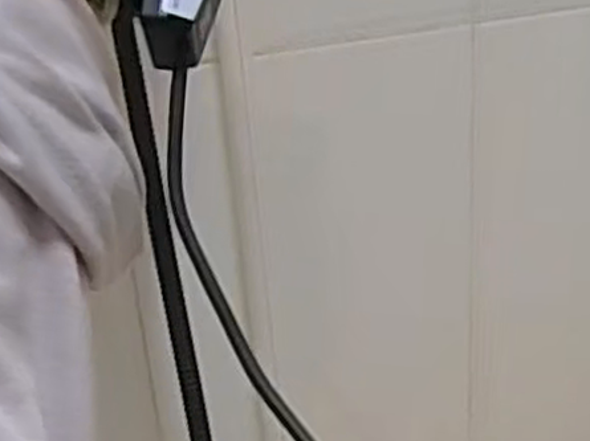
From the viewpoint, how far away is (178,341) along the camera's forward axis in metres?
0.537

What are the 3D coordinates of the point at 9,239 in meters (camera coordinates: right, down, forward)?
(-0.073, 0.005, 0.239)

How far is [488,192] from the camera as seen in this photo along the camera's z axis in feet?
2.341

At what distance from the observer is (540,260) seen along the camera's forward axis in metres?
0.755

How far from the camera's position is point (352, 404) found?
706mm

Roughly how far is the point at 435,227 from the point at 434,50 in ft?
0.420

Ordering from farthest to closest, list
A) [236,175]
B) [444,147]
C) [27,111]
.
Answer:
[444,147] > [236,175] > [27,111]

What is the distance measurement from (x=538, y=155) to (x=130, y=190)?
511mm

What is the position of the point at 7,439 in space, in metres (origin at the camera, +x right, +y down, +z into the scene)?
(-0.064, 0.049, 0.206)

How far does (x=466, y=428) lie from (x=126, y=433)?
11.12 inches

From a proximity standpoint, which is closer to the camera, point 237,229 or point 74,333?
point 74,333

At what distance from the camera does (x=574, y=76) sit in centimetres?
71.4

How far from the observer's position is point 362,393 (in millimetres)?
710

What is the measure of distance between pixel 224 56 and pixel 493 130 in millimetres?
220

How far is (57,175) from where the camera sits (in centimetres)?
24.5

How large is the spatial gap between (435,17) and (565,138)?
154 mm

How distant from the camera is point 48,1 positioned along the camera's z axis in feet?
0.855

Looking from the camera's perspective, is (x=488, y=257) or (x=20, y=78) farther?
(x=488, y=257)

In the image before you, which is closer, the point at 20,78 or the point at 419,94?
the point at 20,78

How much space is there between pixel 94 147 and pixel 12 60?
0.032 meters

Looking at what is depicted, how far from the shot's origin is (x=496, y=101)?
0.688m

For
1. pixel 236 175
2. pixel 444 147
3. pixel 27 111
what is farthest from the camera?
pixel 444 147

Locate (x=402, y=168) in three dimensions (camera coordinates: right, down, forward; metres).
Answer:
(0.077, -0.036, 0.684)
